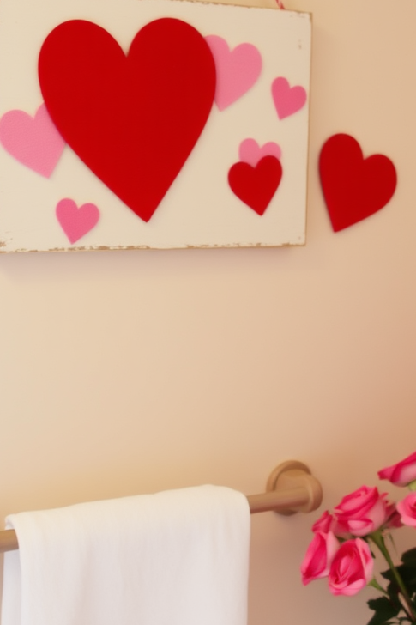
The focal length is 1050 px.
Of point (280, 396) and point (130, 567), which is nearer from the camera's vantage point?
point (130, 567)

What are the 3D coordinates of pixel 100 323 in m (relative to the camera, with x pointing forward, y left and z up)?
(1.10, 0.11, -0.01)

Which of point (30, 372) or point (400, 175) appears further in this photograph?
point (400, 175)

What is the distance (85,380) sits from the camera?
1.10 metres

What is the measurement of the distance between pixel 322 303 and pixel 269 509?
0.87 ft

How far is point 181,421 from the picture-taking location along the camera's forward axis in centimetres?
117

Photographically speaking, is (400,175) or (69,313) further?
(400,175)

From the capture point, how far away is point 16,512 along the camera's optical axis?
1072mm

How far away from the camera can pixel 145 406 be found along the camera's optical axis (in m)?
1.14

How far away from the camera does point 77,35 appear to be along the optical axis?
3.37 ft

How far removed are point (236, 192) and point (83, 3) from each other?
0.25 m

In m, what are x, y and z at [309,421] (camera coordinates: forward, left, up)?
(1.26, -0.12, -0.13)

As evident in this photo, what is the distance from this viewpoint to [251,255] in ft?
3.93

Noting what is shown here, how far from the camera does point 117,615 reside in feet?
3.33

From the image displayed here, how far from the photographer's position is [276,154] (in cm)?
117

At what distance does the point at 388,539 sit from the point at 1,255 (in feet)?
2.14

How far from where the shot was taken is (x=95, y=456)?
1.11 metres

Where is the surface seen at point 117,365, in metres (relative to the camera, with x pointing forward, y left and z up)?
(1.12, 0.10, -0.06)

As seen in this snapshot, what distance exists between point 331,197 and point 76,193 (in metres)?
0.34

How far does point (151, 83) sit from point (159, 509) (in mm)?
429

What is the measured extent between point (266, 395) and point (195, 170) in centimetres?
28
